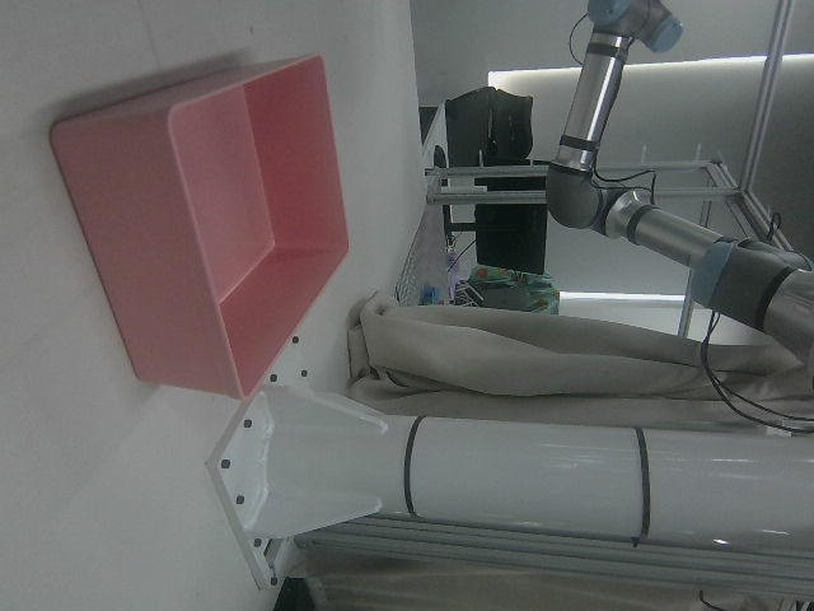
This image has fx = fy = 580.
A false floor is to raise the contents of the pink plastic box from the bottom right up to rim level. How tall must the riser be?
9.9 cm
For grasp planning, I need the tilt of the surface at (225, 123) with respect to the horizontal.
1 degree
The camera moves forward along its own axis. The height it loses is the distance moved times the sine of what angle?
12 degrees
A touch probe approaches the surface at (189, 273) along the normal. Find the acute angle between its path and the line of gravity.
87 degrees
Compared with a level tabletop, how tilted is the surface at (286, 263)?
89 degrees
